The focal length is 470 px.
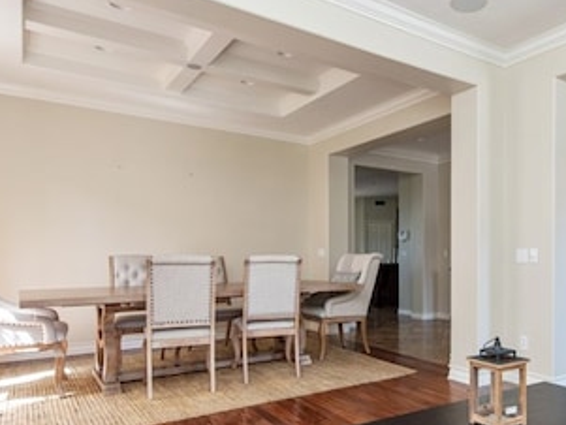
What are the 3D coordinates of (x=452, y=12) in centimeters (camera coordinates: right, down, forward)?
(120, -139, 319)

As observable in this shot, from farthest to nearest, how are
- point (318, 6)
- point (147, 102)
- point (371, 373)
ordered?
1. point (147, 102)
2. point (371, 373)
3. point (318, 6)

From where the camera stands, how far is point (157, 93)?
18.6 ft

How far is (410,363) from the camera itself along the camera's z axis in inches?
165

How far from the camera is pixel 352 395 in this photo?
10.8 feet

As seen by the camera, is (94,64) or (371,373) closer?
(371,373)

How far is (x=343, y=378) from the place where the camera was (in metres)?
3.78

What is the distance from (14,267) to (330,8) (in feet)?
13.4

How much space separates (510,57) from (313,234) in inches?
147

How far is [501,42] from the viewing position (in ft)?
11.5

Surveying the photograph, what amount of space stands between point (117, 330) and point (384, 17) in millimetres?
3034

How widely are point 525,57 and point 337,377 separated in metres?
3.03

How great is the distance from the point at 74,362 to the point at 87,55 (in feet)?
9.48

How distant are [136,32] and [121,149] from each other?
1.76 metres

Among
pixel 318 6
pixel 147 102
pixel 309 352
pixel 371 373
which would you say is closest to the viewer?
pixel 318 6

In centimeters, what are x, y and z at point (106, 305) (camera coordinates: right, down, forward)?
(-120, 71, 383)

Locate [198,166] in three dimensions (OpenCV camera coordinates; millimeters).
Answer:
(-902, -523, 6227)

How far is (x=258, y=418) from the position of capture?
9.88ft

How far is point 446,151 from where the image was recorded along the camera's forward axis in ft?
23.1

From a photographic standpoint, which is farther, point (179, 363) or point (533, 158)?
point (179, 363)

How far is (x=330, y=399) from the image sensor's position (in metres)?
3.27

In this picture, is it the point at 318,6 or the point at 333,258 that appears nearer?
the point at 318,6

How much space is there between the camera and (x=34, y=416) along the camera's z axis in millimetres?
3348
